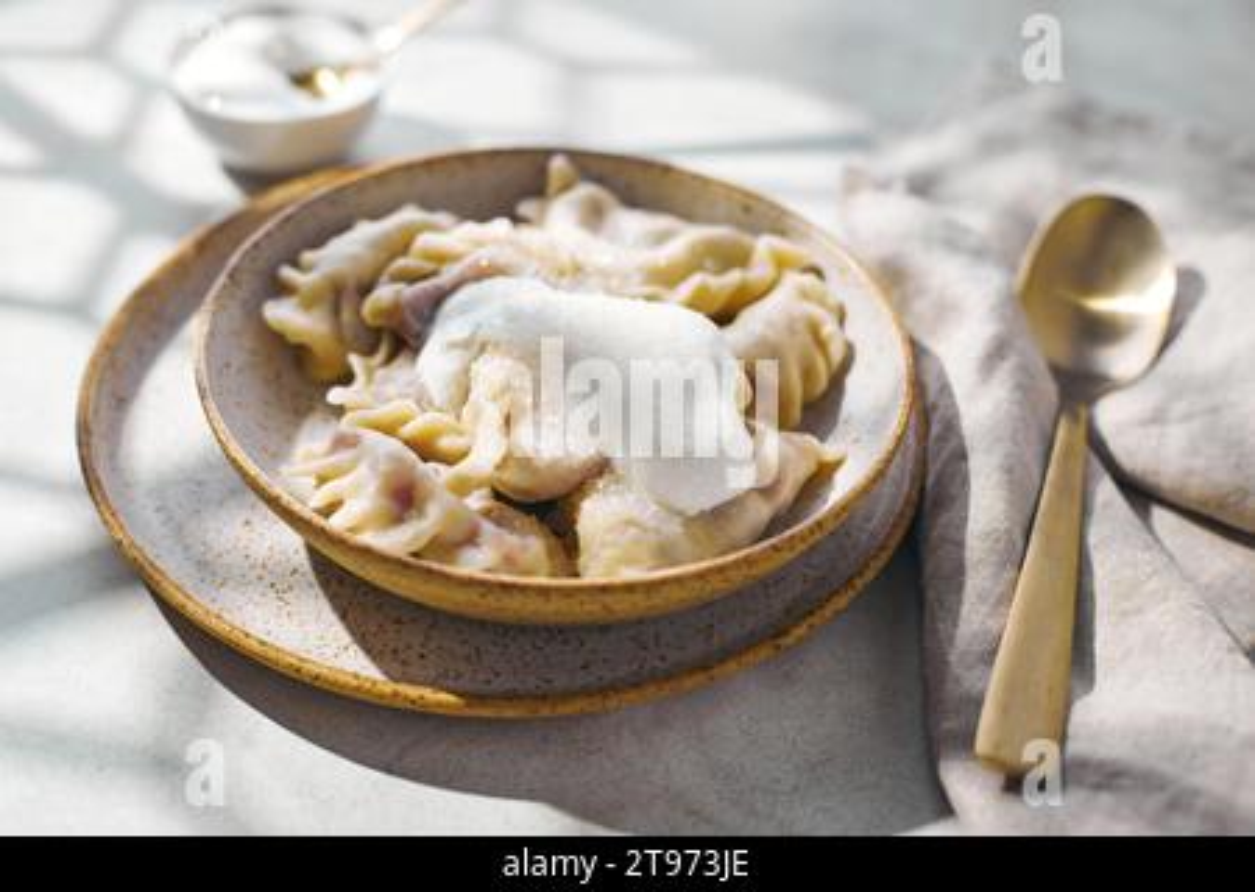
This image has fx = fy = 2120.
Between the beige ceramic plate @ 355,617 and the gold spoon @ 1089,358, which is nearer the lens?
(1) the gold spoon
(2) the beige ceramic plate
-> 2
